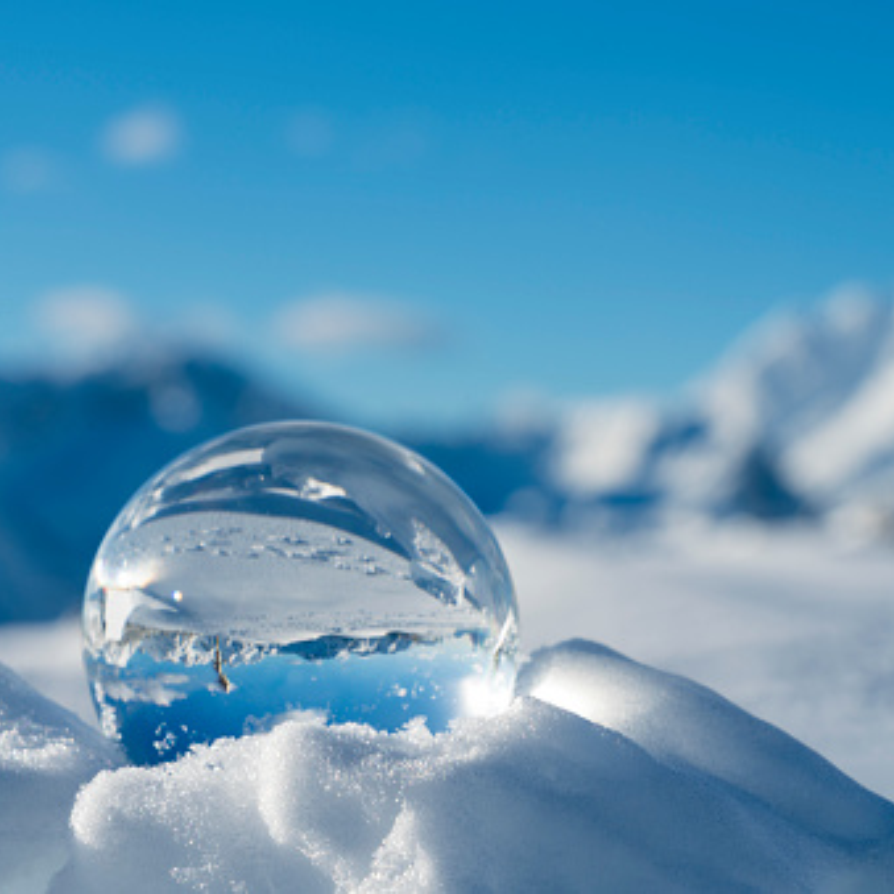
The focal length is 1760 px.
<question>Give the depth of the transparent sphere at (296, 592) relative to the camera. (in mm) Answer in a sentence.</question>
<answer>It's about 321mm away.</answer>
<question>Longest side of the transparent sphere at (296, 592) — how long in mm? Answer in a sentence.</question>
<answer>It's 79mm long.</answer>
